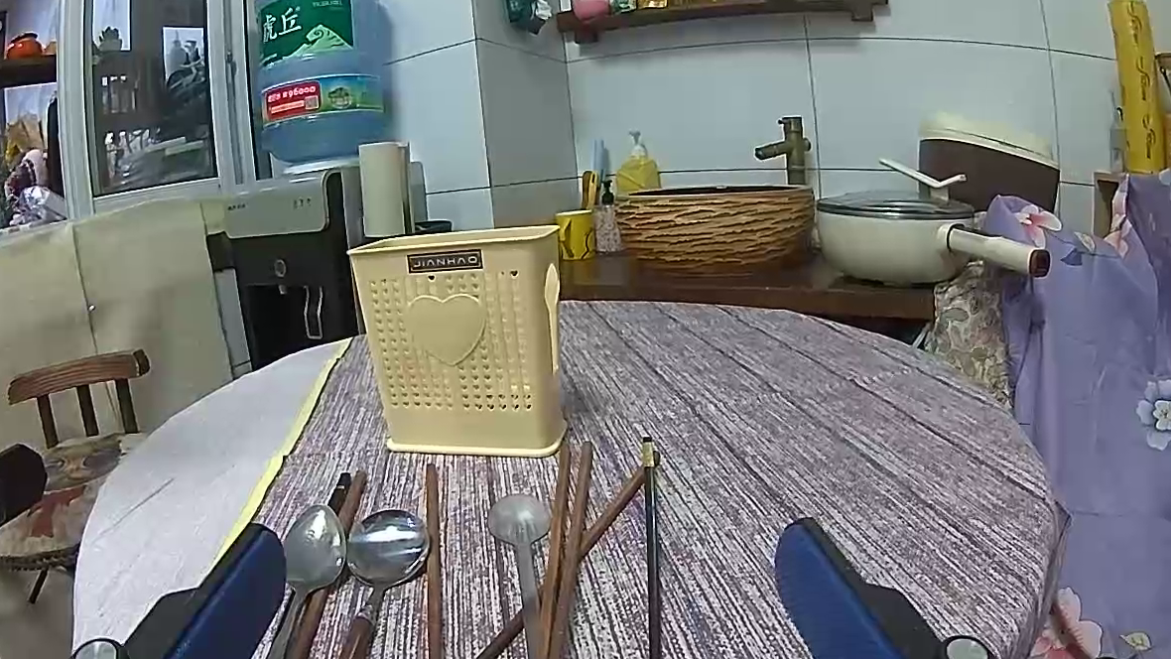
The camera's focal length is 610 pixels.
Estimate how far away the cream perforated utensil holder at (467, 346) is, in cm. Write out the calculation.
Physical span ≈ 13.6 cm
Edge pixels: (370, 355), (559, 340)
Span in pixels = √((559 - 370)² + (355 - 340)²) = 190 px
Depth = focal length × physical span / span in pixels = 610 × 13.6 / 190 = 43.7 cm
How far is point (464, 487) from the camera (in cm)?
38.7
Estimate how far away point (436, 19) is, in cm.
107.9
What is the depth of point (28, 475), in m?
0.130
